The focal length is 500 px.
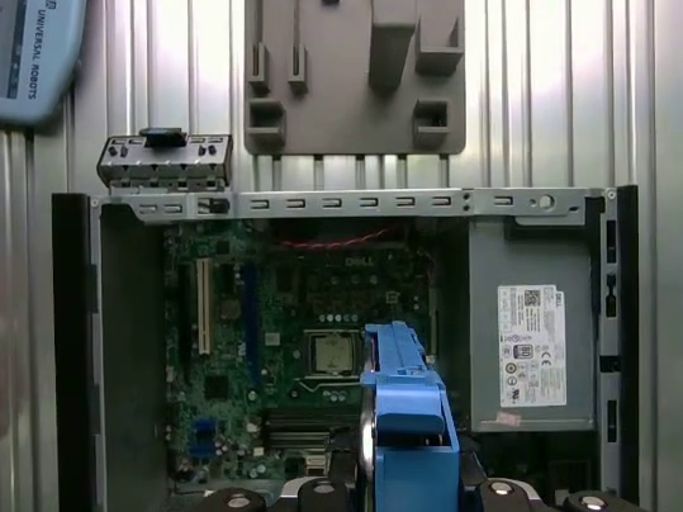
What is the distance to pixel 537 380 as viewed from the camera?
1.025ft

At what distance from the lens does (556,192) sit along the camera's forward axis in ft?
0.977

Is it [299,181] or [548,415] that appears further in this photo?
[299,181]

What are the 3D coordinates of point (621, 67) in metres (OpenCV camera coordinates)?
(0.268, -0.180, 0.464)

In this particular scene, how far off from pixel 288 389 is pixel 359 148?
0.232 metres

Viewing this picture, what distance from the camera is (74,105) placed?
49.0cm

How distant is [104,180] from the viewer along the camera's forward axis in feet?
1.168

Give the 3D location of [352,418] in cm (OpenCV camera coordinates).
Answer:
(1.1, 14.8, 45.3)

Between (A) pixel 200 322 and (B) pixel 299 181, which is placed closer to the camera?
(A) pixel 200 322

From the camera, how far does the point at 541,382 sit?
1.024 ft

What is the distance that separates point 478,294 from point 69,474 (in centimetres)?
27.6

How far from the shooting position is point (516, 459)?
18.02 inches

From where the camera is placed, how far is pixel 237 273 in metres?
0.457

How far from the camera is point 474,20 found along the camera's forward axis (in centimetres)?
47.2

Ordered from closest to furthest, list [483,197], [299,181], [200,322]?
[483,197], [200,322], [299,181]

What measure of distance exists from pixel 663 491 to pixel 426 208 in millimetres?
394

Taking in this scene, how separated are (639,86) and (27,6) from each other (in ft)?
1.855

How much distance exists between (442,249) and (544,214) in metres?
0.135

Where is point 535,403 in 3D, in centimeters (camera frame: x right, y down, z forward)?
(12.4, 9.4, 31.2)

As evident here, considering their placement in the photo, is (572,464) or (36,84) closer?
(572,464)

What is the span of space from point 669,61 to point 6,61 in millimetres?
612

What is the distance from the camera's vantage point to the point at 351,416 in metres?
0.454

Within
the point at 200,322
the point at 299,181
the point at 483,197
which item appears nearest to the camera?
the point at 483,197
